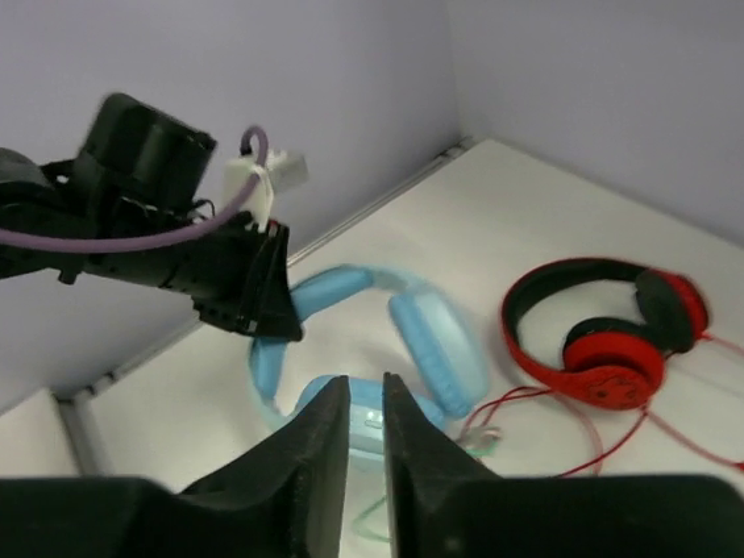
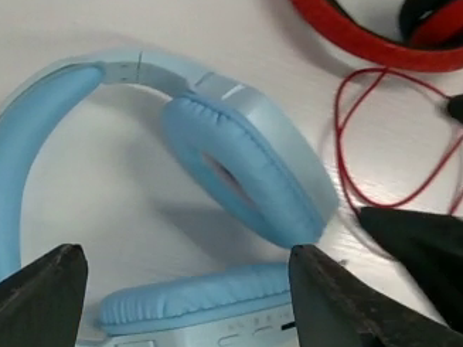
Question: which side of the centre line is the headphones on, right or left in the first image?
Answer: right

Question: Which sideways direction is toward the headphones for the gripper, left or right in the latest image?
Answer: right

